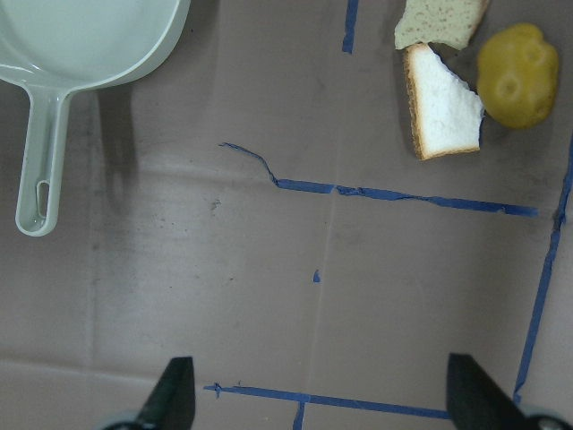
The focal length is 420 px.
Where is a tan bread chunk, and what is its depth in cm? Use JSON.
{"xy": [439, 23], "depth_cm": 39.0}
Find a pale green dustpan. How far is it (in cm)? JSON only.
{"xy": [81, 36], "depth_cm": 41.3}
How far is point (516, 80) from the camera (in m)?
0.366
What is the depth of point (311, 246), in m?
0.443
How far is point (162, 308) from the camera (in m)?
0.461
